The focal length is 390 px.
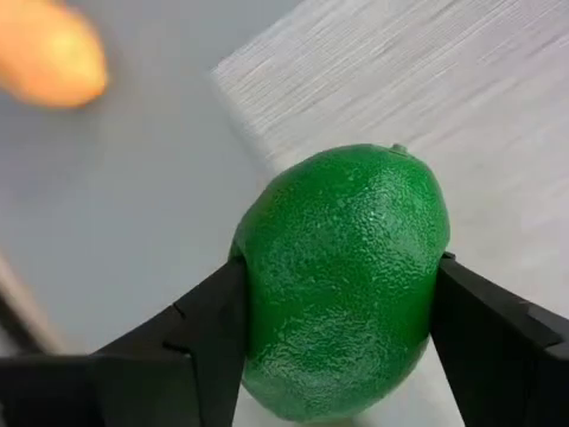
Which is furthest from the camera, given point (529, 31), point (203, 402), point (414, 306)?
point (529, 31)

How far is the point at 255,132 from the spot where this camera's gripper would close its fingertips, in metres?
0.169

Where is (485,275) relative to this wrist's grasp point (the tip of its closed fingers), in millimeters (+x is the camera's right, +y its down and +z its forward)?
(119, 25, 146)

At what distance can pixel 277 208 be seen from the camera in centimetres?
9.5

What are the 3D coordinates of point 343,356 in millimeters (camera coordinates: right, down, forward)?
(14, 33, 90)

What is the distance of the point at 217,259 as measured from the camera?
0.870 ft

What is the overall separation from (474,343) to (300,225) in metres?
0.044

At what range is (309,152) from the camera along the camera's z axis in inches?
10.06

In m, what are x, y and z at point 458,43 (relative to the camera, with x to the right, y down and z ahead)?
(0.114, -0.112, 0.244)

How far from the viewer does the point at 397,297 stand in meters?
0.088

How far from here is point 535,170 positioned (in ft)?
0.809

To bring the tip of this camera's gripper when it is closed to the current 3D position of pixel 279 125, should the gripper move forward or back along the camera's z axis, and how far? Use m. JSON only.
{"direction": "forward", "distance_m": 0.147}

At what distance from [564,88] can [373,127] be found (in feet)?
0.426

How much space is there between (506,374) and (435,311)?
1.09 inches

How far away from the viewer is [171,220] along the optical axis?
265 mm

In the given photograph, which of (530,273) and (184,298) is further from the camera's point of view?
(530,273)

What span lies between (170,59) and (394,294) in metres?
0.230

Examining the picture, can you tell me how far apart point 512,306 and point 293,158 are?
0.197 m

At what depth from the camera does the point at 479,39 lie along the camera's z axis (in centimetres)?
24.3

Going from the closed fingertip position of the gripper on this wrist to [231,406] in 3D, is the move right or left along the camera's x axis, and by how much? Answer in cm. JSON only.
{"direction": "left", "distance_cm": 2.9}

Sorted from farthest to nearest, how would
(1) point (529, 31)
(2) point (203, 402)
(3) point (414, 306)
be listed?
(1) point (529, 31), (3) point (414, 306), (2) point (203, 402)

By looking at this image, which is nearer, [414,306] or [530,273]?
[414,306]

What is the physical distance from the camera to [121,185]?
0.266 meters

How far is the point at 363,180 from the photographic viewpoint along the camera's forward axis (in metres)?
0.091

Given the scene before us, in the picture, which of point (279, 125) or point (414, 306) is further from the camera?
point (279, 125)

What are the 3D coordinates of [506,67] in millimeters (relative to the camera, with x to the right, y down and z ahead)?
(147, -97, 243)
